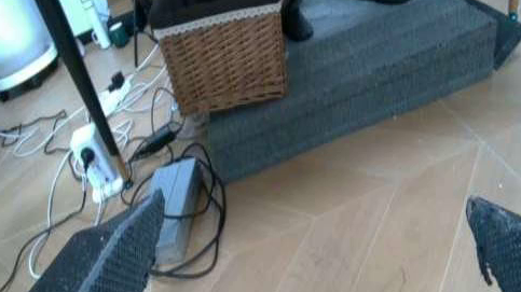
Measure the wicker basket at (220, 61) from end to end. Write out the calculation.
Real size ≈ 28.8 cm
Endpoints: (169, 73), (284, 48)
Size in pixels = √((284 - 169)² + (73 - 48)²) = 118 px
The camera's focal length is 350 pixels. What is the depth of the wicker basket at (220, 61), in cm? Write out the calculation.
Distance from the camera = focal length × real size / size in pixels = 350 × 28.8 / 118 = 85.4 cm
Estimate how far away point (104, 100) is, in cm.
152.0
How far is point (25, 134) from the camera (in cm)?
163.0
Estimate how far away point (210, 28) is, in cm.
81.3
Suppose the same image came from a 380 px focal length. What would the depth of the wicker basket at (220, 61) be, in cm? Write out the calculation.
Distance from the camera = focal length × real size / size in pixels = 380 × 28.8 / 118 = 92.7 cm
